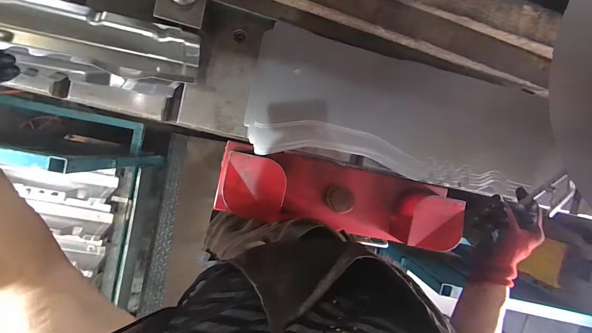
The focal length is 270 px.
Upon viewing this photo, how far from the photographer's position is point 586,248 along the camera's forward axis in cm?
114.3

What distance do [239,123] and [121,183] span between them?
0.754 m

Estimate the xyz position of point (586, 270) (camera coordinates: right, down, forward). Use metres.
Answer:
(1.221, 0.437, 1.138)

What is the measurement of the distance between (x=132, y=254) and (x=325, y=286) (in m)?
1.152

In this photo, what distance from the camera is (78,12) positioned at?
40.4cm

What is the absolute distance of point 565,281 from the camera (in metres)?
1.203

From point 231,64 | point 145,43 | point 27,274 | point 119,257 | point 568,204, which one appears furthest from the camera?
point 119,257

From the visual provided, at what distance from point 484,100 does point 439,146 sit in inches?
7.33

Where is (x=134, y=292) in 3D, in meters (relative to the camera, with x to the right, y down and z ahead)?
(-0.935, 0.731, 1.572)

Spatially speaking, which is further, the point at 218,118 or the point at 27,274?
the point at 218,118

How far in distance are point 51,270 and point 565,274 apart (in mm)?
1762

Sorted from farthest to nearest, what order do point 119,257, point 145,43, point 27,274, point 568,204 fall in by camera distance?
point 119,257 > point 568,204 > point 145,43 > point 27,274

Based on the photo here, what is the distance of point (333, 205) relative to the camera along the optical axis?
0.602 metres

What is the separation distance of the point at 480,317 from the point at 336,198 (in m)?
0.309

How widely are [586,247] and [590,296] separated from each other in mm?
201

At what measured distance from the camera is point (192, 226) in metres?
1.214

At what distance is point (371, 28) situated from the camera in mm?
502

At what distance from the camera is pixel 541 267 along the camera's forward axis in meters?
1.279

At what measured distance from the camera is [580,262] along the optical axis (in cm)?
115.8

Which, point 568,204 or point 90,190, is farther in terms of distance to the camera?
point 90,190

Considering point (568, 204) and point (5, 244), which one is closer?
point (5, 244)

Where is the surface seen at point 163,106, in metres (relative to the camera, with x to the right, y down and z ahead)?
(-0.263, -0.119, 0.536)

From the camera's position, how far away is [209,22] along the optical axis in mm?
540
